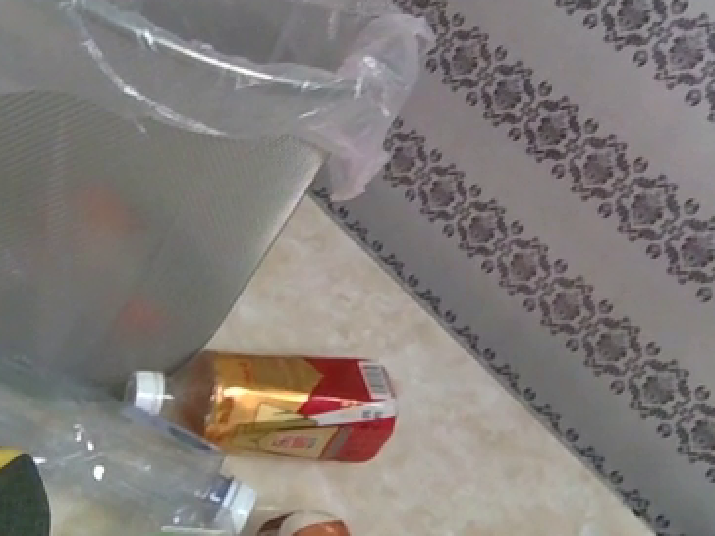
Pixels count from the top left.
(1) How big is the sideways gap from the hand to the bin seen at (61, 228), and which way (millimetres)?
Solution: left: 195
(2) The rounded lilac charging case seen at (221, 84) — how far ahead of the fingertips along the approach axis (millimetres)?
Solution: No rounded lilac charging case in view
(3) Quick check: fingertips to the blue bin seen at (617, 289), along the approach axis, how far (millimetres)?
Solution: Can't see any blue bin
